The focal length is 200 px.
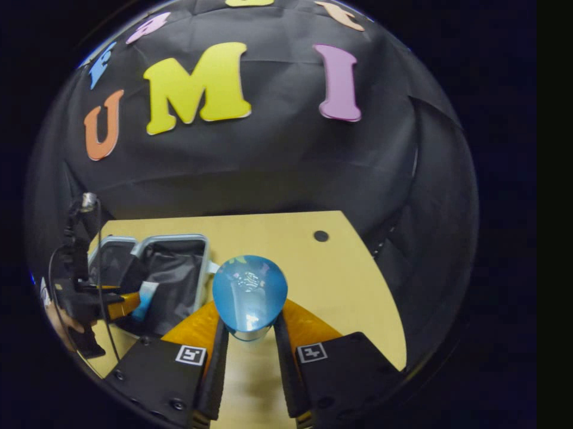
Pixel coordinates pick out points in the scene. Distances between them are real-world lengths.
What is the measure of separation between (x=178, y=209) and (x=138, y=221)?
7.95 inches

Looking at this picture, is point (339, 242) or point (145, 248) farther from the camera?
point (339, 242)

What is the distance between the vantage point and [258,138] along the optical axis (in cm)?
52.1

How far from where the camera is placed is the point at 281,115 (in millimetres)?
482

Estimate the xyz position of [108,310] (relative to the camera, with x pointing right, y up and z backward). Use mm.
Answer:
(-267, -176, -149)

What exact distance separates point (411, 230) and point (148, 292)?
43.35 inches

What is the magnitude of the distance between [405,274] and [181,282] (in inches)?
41.57

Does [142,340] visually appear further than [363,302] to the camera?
No

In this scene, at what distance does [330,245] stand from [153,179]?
0.682 m

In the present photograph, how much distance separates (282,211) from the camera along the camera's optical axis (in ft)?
2.333

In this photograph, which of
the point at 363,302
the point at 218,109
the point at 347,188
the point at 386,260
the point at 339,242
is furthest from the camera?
the point at 386,260

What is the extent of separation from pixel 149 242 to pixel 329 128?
684 millimetres

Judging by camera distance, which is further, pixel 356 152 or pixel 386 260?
pixel 386 260

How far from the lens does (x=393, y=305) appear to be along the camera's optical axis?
14.66 inches

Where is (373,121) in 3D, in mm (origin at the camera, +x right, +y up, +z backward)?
(334, 377, -547)

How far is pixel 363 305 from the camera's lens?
0.377 meters

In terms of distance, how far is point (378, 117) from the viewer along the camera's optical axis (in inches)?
21.32

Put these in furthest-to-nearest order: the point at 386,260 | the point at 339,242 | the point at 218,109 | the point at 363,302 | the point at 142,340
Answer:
the point at 386,260 > the point at 339,242 > the point at 218,109 > the point at 363,302 > the point at 142,340

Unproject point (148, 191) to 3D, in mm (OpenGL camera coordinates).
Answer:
(-538, 109, -586)

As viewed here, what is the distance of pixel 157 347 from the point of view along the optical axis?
0.157ft

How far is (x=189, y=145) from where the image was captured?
0.501m

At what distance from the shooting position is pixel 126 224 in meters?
0.570

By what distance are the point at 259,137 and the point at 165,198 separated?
1.467 feet
